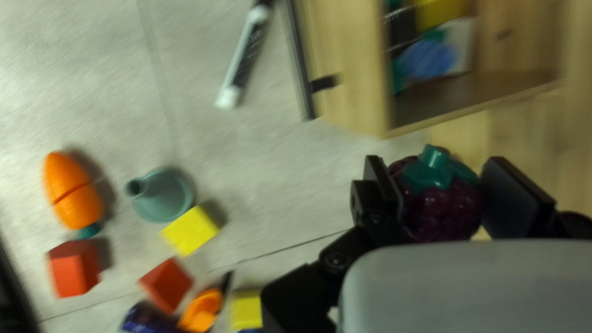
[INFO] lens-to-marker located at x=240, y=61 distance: 31.1 cm
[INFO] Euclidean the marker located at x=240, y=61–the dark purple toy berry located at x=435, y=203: 23.8 cm
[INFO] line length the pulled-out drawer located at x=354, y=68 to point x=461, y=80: 15.4 cm
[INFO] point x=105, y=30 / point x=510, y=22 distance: 36.5 cm
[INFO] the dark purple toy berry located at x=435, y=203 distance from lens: 13.3 cm
